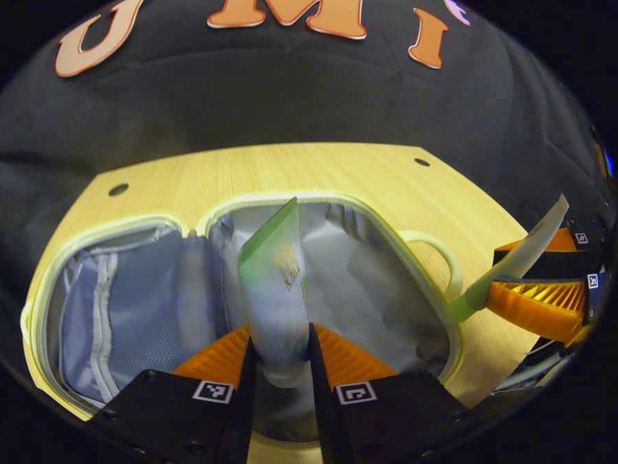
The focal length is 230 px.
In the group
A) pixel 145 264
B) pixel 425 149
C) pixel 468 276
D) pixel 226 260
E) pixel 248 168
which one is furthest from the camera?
pixel 425 149

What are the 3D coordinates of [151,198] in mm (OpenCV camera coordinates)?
(-332, -81, 380)

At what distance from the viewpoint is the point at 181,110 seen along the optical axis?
0.40 metres

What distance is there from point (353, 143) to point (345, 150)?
0.07 metres

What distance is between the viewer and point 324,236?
324 millimetres

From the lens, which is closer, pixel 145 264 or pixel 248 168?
pixel 145 264

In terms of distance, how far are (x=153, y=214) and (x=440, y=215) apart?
54.2cm

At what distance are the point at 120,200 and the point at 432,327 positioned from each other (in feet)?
2.00

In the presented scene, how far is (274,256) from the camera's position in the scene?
0.09 metres

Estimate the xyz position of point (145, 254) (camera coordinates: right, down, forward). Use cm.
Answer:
(-20.8, 3.3, 22.6)

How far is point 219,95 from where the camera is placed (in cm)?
40.8

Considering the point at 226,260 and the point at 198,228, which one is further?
the point at 226,260

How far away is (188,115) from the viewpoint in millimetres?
422

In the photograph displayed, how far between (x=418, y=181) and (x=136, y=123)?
0.77 meters

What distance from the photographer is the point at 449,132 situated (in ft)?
2.28

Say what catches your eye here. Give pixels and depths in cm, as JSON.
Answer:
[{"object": "open suitcase", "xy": [396, 240], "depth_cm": 24.8}, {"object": "tube", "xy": [275, 281], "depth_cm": 9.4}]

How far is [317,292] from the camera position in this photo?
25.7cm

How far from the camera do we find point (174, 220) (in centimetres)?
24.3
